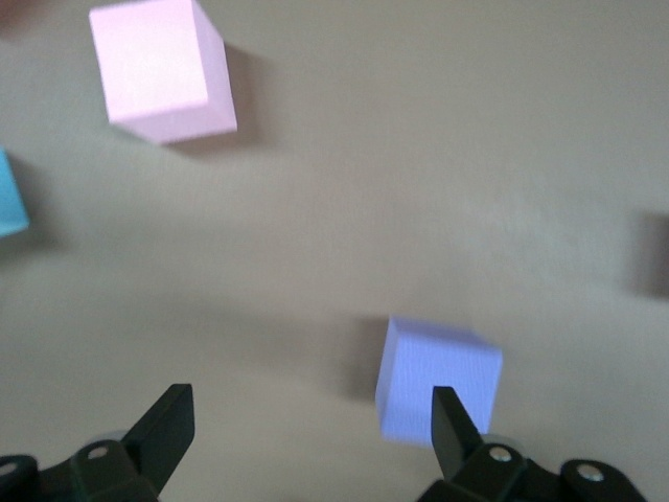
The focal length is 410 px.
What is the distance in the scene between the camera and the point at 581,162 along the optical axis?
27.8 centimetres

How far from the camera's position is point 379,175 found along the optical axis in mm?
283

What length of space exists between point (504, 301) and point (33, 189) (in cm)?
34.8

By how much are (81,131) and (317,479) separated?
30.6 cm

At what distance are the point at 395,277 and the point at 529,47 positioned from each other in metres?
0.183

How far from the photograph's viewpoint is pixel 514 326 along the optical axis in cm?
28.6

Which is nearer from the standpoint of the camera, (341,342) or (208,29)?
(208,29)

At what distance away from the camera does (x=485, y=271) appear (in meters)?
0.284

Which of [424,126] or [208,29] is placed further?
[424,126]

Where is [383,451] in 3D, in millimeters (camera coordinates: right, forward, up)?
(33, 294, -143)

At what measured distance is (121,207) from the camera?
0.291m

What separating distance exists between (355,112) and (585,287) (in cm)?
20.2

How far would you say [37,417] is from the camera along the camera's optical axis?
30.2 cm

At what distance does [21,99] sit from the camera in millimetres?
289

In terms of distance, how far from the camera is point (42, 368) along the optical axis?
30.0 cm

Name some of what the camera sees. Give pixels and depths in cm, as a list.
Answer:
- purple block (434, 372): 23.2 cm

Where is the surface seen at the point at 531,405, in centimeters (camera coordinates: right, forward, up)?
(13.9, 28.8, -10.7)

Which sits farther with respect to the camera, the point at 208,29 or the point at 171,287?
the point at 171,287
